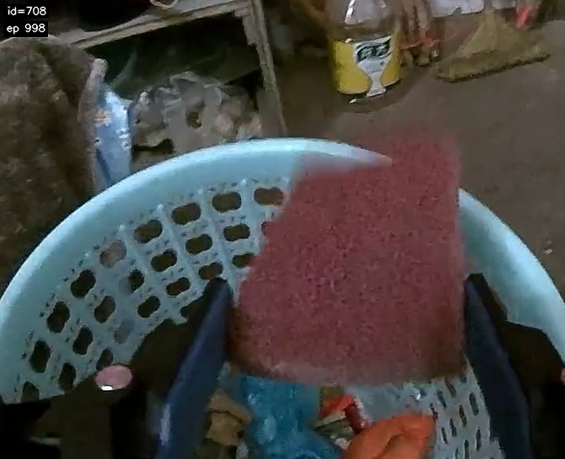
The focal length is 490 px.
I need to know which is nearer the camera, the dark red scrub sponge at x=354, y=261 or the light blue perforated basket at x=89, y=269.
the dark red scrub sponge
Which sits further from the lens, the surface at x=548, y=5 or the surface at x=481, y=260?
the surface at x=548, y=5
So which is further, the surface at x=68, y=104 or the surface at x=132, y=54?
the surface at x=132, y=54
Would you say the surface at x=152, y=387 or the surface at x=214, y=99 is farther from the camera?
the surface at x=214, y=99
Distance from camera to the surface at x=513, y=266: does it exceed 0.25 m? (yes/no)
no
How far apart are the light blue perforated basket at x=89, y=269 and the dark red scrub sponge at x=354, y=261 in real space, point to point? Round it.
0.17 m
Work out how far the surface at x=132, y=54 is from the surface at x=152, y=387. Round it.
0.97 m
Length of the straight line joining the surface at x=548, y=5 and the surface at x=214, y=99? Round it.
1.01 m
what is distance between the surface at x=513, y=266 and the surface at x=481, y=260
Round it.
0.02 m
